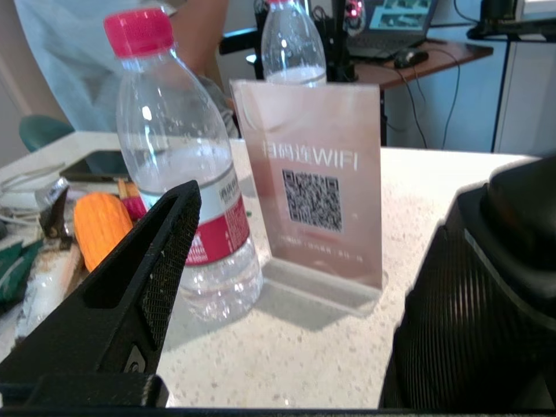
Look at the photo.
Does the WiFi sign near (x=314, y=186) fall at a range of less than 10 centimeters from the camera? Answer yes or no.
no

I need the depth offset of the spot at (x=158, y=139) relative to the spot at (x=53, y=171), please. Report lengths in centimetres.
-36 centimeters

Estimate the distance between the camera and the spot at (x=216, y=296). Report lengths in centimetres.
27 centimeters

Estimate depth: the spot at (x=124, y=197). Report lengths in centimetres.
46 centimeters

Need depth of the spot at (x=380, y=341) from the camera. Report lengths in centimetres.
25 centimeters

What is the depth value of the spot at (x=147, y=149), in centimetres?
22 centimeters

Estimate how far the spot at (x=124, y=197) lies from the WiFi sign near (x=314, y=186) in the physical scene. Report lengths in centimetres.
29 centimeters

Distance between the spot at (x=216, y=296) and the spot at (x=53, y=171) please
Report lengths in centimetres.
43 centimeters

